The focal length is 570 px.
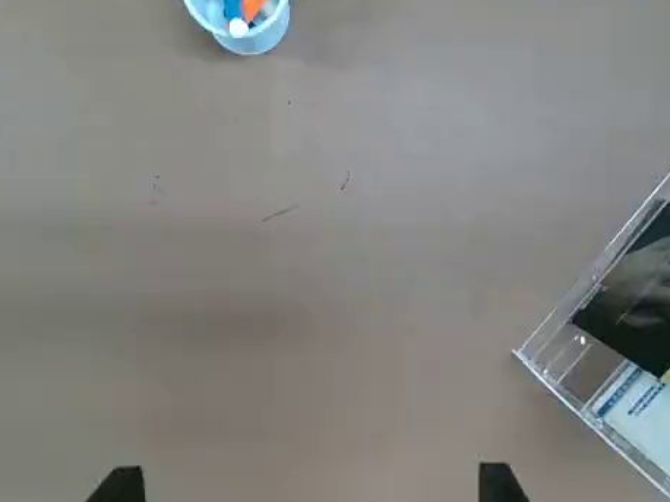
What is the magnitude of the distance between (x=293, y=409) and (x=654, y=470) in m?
0.35

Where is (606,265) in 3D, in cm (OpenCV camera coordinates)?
(29.5, 1.6, 60.6)

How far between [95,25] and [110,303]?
28.1cm

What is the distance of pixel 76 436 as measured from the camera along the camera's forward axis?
0.63 m

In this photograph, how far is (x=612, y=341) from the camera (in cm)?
53.6

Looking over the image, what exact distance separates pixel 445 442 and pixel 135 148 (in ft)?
1.52

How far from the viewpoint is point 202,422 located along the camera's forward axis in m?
0.63

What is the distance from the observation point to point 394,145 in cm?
58.6

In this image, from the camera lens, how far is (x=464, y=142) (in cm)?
58.6

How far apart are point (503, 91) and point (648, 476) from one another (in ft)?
1.25

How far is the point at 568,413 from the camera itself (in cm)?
62.9

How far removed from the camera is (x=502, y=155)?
23.16 inches

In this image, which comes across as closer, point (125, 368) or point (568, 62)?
point (568, 62)

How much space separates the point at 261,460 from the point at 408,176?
1.165ft

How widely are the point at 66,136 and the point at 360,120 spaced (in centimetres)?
29.9

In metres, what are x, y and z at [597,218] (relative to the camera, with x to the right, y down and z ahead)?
(0.281, -0.034, 0.599)

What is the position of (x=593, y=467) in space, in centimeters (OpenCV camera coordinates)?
(29.9, 25.1, 63.8)

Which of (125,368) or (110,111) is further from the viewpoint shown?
(125,368)

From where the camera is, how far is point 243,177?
0.59 meters

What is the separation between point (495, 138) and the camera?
586mm

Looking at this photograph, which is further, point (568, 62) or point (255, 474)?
point (255, 474)
